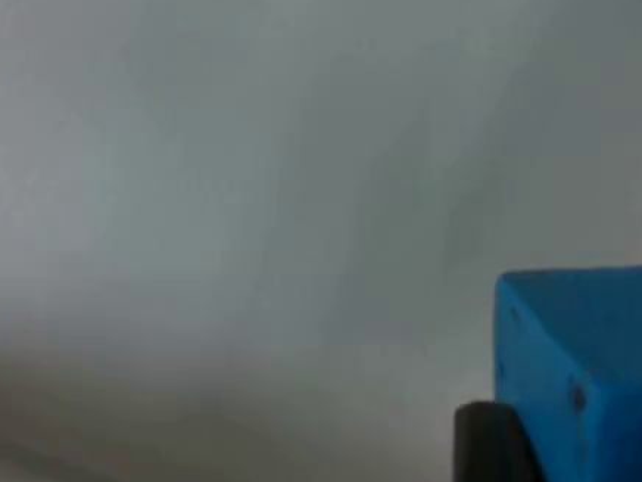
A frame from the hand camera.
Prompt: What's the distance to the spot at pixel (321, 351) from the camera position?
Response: 9.1in.

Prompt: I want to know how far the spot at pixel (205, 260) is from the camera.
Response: 9.4in.

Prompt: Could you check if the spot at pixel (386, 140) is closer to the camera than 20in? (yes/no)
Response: Yes.

